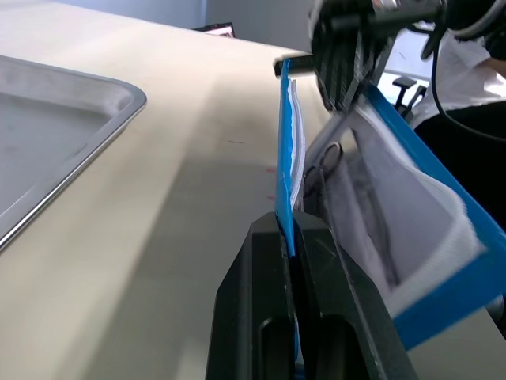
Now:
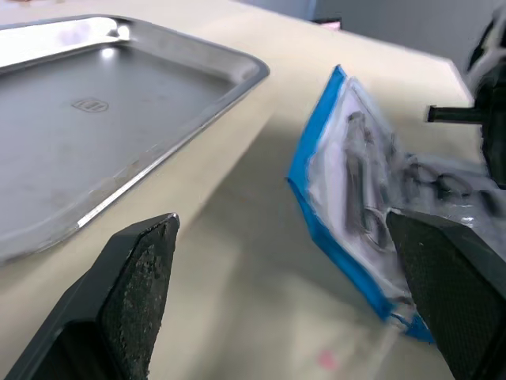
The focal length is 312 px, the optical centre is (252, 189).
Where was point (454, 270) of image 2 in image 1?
on the gripper
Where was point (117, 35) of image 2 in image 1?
out of view
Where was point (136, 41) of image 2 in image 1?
out of view
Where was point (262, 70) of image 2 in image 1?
[138, 98]
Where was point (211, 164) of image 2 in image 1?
[77, 231]
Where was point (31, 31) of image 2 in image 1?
out of view
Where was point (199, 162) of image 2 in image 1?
[61, 233]
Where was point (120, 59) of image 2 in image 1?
out of view
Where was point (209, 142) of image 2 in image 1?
[75, 201]
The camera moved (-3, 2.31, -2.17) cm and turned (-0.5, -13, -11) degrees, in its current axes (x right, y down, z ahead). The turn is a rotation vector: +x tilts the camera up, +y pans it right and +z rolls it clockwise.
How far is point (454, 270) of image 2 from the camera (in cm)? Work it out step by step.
Match in image 1: it moves with the camera, so can't triangulate
Depth ~ 6.9 cm
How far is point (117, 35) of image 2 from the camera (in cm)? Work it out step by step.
Match in image 1: out of view, so can't triangulate
Depth ~ 36.1 cm
